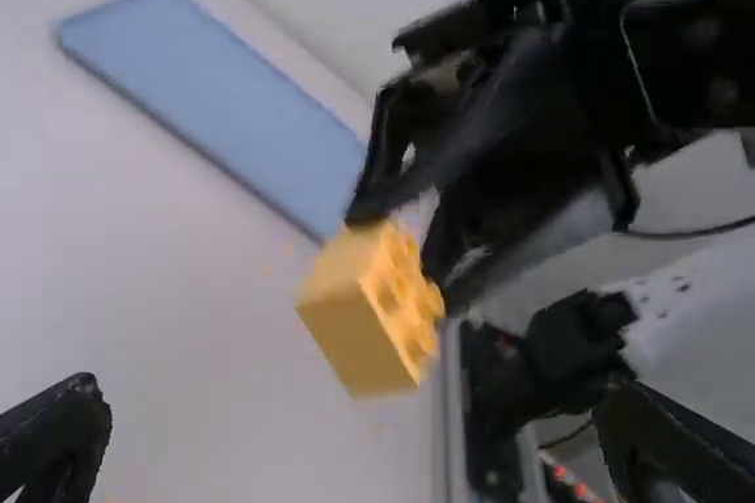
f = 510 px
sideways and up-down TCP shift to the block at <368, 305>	right 0.4 cm, up 0.7 cm
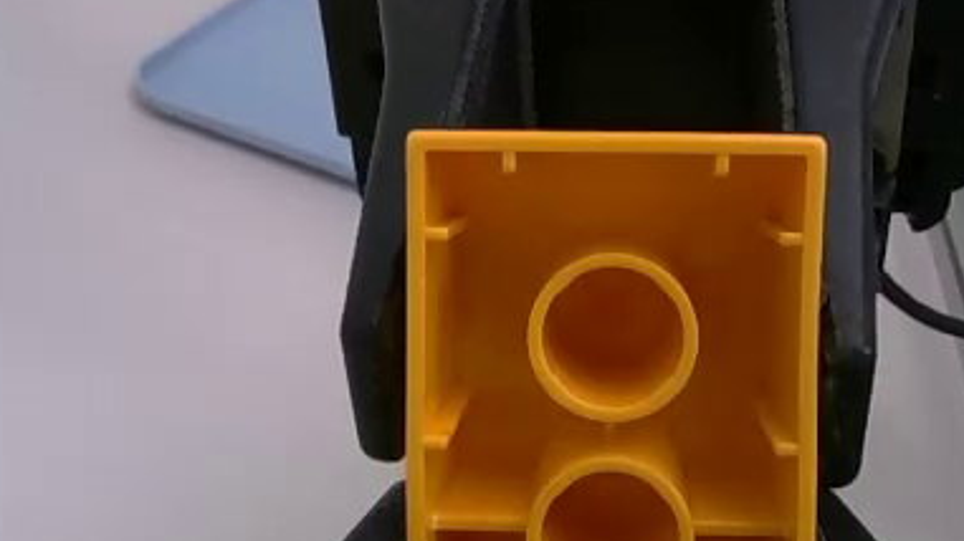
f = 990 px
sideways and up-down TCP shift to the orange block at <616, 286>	right 0.2 cm, up 3.1 cm
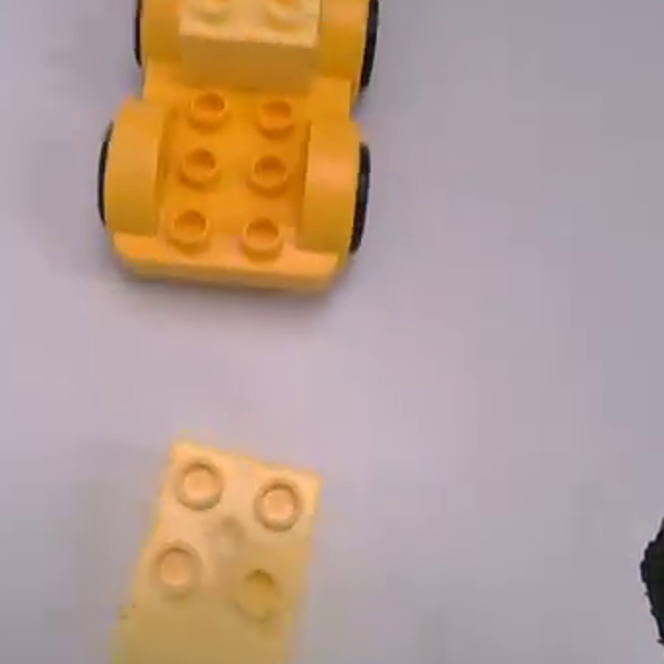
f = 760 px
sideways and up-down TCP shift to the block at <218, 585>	left 1.1 cm, down 4.3 cm
